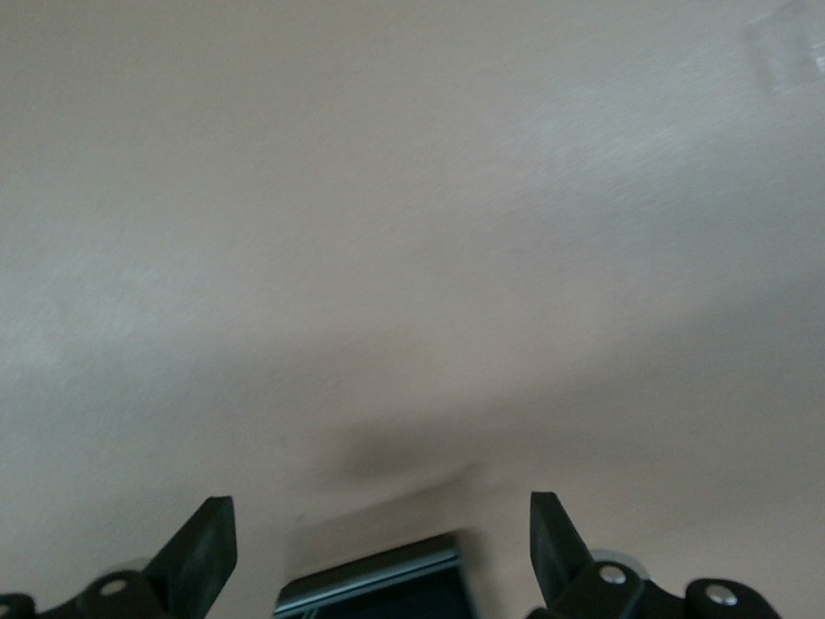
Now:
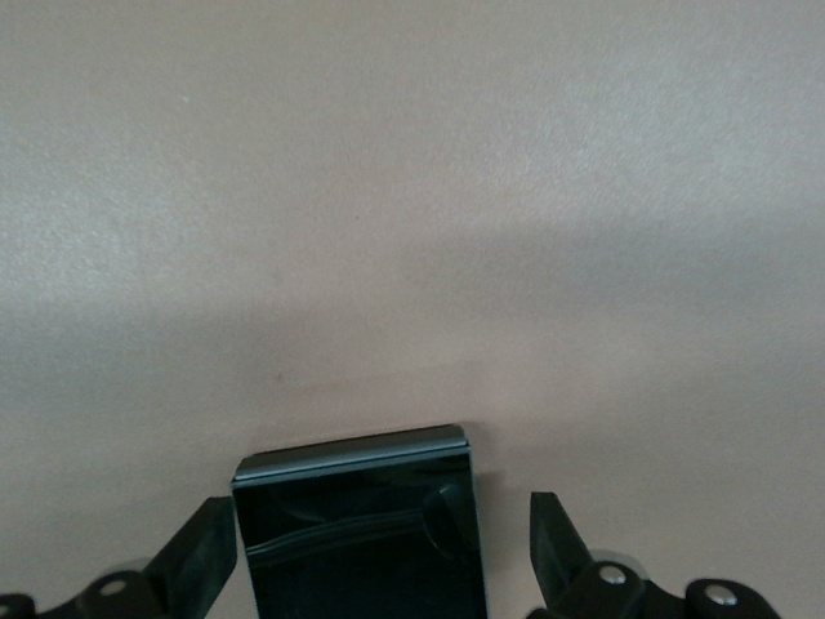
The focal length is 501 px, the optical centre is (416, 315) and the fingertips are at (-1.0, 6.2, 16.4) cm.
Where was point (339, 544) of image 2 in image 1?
out of view
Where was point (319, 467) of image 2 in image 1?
[343, 591]
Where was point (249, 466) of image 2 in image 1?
[286, 596]
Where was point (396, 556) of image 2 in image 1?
out of view
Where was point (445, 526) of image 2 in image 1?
out of view
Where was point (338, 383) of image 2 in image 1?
[348, 514]
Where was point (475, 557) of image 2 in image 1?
out of view
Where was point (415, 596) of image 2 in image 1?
out of view
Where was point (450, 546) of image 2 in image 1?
out of view
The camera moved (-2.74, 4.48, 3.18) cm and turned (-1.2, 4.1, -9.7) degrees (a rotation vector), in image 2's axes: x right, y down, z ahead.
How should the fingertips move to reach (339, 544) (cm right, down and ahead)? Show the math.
Same point in image 1: out of view, so can't triangulate
Depth ≈ 15.0 cm
Right of the camera = (x - centre x) * depth / focal length = (339 - 416) * 15.0 / 501 = -2.3 cm
Down from the camera = (y - centre y) * depth / focal length = (544 - 315) * 15.0 / 501 = 6.9 cm
Offset = (right, down, depth) - fingertips = (-2.3, 6.9, 15.0) - (-1.0, 6.2, 16.4) = (-1.3, 0.7, -1.4) cm
Between the fingers? yes
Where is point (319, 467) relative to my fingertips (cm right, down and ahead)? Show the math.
Same point in image 1: (343, 591)
Lens distortion: small
Without the rotation = (343, 591) rotated by (1.2, -4.1, 9.7) degrees = (262, 563)
Shift in y = 563 - 467 = 96 px
Pixels from centre = 563 - 315 = 248 px
Depth = (focal length * move down - pixels from centre * move ahead) / shift = (501 * 4.48 - 248 * 3.18) / 96 = (2244.48 - 788.64) / 96 = 1455.84 / 96 = 15.2 cm
Right of the camera = (x - centre x) * depth / focal length = (319 - 416) * 15.2 / 501 = -2.9 cm
Down from the camera = (y - centre y) * depth / focal length = (467 - 315) * 15.2 / 501 = 4.6 cm
Offset = (right, down, depth) - fingertips = (-2.9, 4.6, 15.2) - (-1.0, 6.2, 16.4) = (-1.9, -1.6, -1.2) cm
Between the fingers? maybe
